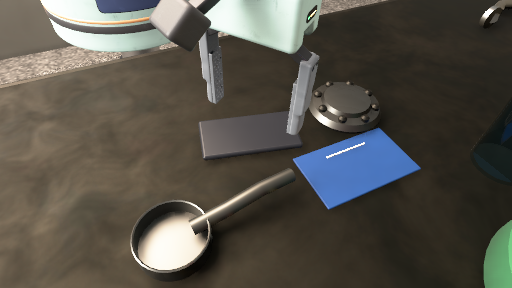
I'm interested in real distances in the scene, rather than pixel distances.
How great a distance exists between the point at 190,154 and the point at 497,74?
535mm

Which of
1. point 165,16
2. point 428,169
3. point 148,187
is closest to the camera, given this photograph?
point 165,16

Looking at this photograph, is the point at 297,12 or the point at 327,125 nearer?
the point at 297,12

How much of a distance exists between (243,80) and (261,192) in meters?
0.236

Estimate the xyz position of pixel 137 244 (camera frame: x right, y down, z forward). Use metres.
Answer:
(-0.117, 0.099, 0.318)

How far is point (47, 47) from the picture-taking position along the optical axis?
2.036 metres

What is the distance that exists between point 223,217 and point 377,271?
16.0 cm

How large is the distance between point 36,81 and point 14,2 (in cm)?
179.8

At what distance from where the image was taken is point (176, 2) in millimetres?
184

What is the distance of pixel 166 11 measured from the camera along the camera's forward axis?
186mm

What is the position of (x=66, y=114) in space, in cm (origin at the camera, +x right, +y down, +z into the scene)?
(-26.3, -4.1, 44.7)

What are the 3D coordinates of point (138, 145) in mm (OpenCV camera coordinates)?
(-151, 2, 413)

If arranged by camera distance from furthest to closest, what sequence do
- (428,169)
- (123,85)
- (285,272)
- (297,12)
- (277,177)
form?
(123,85) > (428,169) > (277,177) > (285,272) > (297,12)

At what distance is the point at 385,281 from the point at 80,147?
1.251ft

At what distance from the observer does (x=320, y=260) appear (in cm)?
32.0

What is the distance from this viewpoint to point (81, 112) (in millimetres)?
450

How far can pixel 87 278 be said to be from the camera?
0.300 m

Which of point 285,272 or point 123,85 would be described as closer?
point 285,272

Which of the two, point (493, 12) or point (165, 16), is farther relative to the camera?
point (493, 12)

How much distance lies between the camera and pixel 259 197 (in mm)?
338

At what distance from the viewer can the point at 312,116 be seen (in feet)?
1.519

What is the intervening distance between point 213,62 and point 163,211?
0.164 metres

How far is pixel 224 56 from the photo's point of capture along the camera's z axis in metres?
0.559
